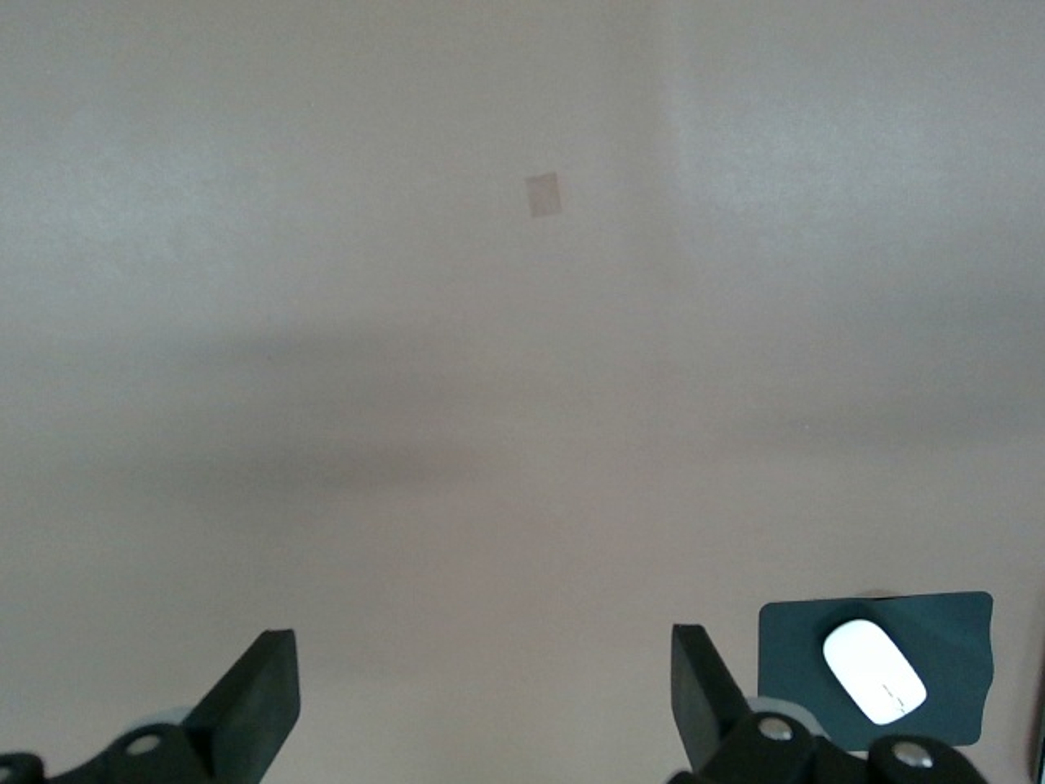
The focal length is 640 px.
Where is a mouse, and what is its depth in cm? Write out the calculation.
Pixel: (874, 670)
Edge pixels: (840, 626), (905, 715)
Span in the image = sqrt((905 - 840)^2 + (715 - 626)^2) = 110 px
Actual span: about 10.0 cm
Distance from the camera = focal length * actual span / span in the image = 640 * 10.0 / 110 = 58.2 cm
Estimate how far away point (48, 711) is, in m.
0.58
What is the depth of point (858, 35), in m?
0.45
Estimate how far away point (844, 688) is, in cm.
55.1
